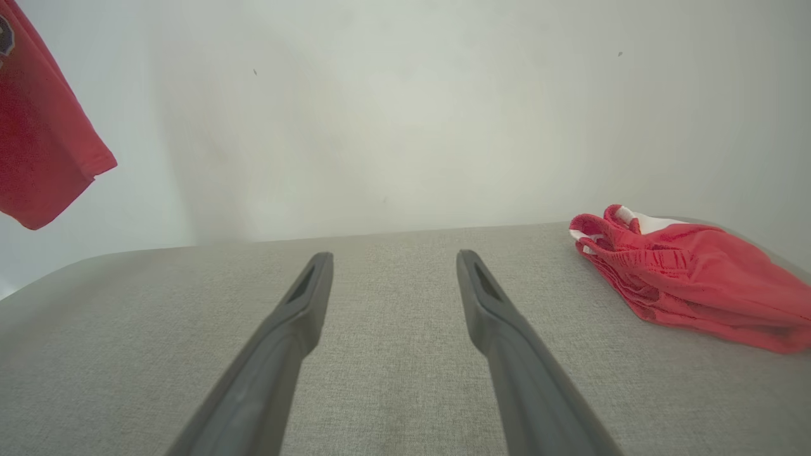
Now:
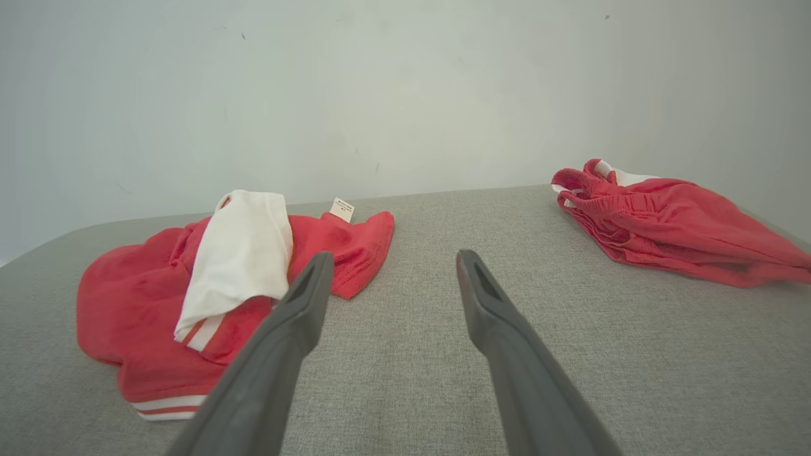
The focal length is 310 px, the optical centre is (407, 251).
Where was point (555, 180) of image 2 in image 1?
[573, 225]
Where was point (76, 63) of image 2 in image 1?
[92, 97]
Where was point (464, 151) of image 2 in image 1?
[475, 185]
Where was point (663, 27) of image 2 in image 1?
[677, 63]
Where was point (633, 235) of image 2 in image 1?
[663, 294]
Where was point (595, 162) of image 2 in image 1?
[616, 208]
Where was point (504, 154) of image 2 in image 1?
[515, 188]
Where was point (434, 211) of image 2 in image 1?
[446, 253]
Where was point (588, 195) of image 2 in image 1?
[610, 244]
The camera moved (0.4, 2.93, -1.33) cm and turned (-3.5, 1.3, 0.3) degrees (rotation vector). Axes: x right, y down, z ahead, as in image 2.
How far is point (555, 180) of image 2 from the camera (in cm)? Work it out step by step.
Match in image 1: (573, 225)
Lens distortion: small
With the camera's turn undone = (573, 225) rotated by (3.5, -1.3, -0.3) degrees = (565, 205)
Disparity in y = 205 - 180 = 25 px
Pixels from centre = 205 - 251 = -46 px
Depth = (focal length · move down - pixels from centre · move ahead) / disparity = (310 · 2.93 - (-46) · (-1.33)) / 25 = (908.3 - 61.18) / 25 = 847.12 / 25 = 33.9 cm
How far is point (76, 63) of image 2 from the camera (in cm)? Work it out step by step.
Match in image 1: (92, 97)
Lens distortion: too large to triangulate
Depth by eye ≈ 53.9 cm
